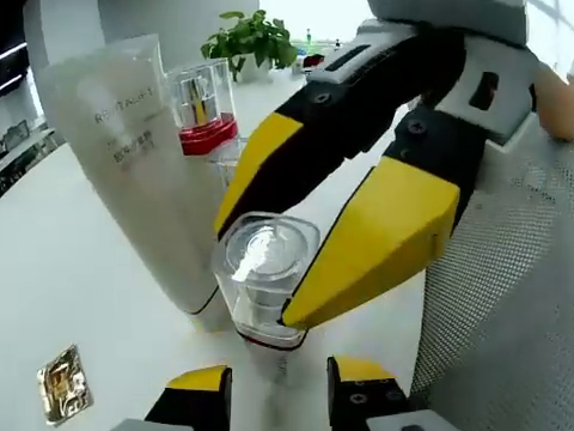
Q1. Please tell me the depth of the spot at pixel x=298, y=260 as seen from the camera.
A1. 6.8 centimeters.

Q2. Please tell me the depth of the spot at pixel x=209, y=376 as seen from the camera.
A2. 8.2 centimeters.

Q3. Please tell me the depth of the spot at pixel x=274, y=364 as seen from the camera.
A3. 15.0 centimeters.

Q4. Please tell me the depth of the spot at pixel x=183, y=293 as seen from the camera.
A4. 13.4 centimeters.

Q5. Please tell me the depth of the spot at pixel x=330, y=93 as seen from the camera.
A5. 8.2 centimeters.

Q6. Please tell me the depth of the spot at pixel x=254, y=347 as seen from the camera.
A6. 15.9 centimeters.

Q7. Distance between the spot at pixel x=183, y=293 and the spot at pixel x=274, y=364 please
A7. 7.8 centimeters.

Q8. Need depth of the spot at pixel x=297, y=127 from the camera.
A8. 7.8 centimeters.

